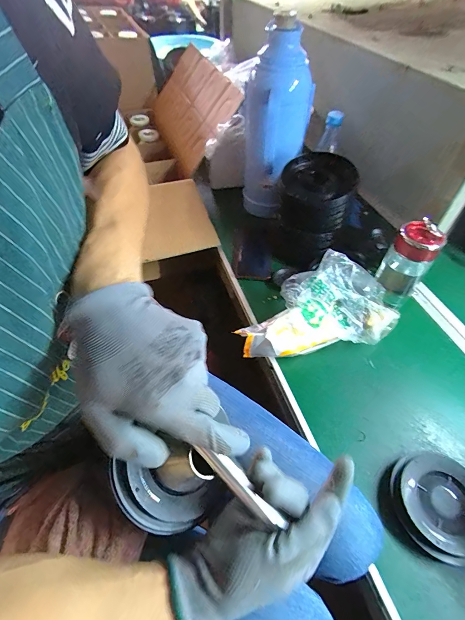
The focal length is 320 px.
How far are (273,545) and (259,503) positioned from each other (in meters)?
0.029

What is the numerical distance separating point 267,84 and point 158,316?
577 mm

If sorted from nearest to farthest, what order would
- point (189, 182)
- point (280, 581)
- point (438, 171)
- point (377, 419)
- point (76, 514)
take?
point (280, 581) < point (76, 514) < point (377, 419) < point (438, 171) < point (189, 182)

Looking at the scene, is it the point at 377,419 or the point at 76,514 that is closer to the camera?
the point at 76,514

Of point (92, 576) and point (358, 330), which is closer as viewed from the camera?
point (92, 576)

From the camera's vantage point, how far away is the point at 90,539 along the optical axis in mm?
308

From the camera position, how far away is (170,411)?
21.3cm

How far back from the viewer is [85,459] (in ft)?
1.202

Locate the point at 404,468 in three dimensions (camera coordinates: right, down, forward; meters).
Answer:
(0.232, 0.214, 0.429)

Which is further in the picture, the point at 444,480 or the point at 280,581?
the point at 444,480

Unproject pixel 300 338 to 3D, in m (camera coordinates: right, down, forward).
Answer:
(0.113, 0.047, 0.531)

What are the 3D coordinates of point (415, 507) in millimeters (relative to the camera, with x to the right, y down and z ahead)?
(230, 249, 401)

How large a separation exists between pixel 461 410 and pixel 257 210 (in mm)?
584

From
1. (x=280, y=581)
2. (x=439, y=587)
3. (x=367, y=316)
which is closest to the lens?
(x=280, y=581)

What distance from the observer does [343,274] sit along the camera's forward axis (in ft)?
1.732

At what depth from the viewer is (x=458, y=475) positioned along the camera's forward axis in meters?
0.428

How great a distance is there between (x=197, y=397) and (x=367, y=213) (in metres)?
0.675

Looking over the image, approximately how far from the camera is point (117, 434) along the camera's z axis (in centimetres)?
21.0

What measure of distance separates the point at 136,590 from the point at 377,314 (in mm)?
483

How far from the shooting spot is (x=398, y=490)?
419mm

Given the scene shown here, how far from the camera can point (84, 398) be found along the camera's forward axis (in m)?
0.217

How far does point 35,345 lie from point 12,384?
0.031 metres

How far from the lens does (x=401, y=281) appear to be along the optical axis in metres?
0.675
